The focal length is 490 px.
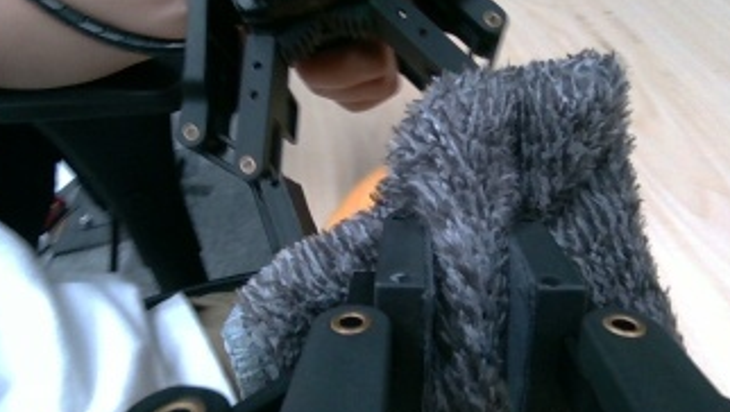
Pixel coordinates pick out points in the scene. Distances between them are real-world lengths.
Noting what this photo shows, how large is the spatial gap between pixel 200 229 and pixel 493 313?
4.421 ft

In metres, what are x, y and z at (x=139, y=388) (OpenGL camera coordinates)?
(-0.130, -0.106, -0.298)

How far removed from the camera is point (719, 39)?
0.352 m

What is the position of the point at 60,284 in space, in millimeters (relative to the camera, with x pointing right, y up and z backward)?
(-212, -55, -364)

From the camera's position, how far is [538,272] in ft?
0.232

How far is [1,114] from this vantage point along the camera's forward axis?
15.96 inches

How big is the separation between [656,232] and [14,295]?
0.373 m

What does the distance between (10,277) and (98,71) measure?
0.153m

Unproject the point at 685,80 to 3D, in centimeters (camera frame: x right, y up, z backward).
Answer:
(22.7, 8.9, -32.8)

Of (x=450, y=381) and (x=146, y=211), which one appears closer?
(x=450, y=381)

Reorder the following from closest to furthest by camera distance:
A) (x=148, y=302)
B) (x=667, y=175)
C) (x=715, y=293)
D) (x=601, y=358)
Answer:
(x=601, y=358) → (x=715, y=293) → (x=667, y=175) → (x=148, y=302)

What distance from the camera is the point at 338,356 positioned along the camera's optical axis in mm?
60

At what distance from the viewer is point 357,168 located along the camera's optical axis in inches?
13.21

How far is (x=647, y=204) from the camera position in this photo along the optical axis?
263 mm

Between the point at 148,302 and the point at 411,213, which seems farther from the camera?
the point at 148,302

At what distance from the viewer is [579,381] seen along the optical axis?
65 mm

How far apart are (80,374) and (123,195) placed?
0.227m

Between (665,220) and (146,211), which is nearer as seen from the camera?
(665,220)

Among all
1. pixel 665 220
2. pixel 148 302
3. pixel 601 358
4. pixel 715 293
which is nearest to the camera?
pixel 601 358

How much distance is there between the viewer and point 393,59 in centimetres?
19.9

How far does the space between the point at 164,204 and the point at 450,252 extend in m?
0.466

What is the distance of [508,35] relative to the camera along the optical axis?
414 mm

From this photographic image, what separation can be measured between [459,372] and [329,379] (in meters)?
0.032
